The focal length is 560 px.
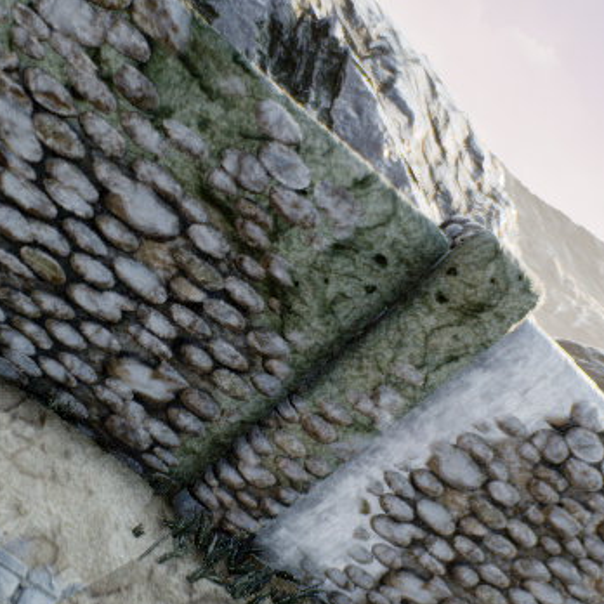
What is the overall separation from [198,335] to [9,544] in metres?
1.85

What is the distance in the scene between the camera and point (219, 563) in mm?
4480

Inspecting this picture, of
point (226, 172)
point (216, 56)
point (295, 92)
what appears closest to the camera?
point (216, 56)

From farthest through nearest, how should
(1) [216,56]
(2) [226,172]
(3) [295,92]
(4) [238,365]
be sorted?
(3) [295,92]
(4) [238,365]
(2) [226,172]
(1) [216,56]

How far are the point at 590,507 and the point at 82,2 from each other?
17.4 ft

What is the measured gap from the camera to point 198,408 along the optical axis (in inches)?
169

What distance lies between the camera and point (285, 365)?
13.8ft

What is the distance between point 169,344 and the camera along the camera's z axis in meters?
4.07

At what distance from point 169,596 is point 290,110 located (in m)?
3.43

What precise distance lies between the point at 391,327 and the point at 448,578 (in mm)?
2630

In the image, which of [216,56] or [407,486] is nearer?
[216,56]

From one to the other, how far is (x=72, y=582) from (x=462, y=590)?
11.6ft

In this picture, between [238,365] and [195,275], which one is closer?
[195,275]

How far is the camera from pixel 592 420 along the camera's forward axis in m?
4.60

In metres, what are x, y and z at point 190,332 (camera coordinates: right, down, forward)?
(-0.85, 0.23, 4.05)

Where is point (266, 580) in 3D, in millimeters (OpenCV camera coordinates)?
(-312, 2313, 4539)

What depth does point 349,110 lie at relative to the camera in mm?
6234

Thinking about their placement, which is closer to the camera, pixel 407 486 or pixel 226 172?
pixel 226 172

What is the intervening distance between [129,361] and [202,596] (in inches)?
73.0

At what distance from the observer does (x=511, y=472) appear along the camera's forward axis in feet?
15.5

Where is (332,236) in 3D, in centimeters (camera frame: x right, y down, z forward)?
(18, -43, 386)

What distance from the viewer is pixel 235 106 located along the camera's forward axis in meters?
3.51

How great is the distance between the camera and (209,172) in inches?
143
